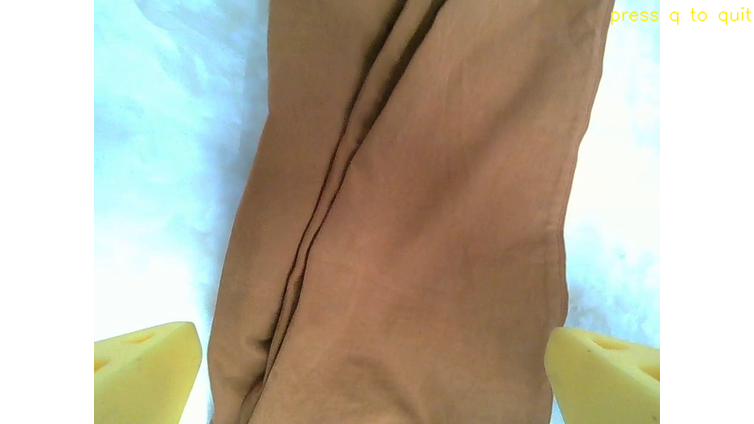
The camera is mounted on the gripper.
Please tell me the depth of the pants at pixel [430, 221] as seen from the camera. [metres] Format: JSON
{"estimate_m": 0.237}

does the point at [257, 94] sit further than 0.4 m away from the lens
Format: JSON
{"estimate": false}

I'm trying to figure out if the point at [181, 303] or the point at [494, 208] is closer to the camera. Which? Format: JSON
{"estimate": "point at [181, 303]"}

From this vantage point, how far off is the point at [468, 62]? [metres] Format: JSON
{"estimate_m": 0.248}

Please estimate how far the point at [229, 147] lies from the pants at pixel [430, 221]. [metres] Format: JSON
{"estimate_m": 0.133}

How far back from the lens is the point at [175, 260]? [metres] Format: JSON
{"estimate_m": 0.177}

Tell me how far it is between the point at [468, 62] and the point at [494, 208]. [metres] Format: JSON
{"estimate_m": 0.107}

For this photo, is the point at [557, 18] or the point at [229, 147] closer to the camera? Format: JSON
{"estimate": "point at [229, 147]"}

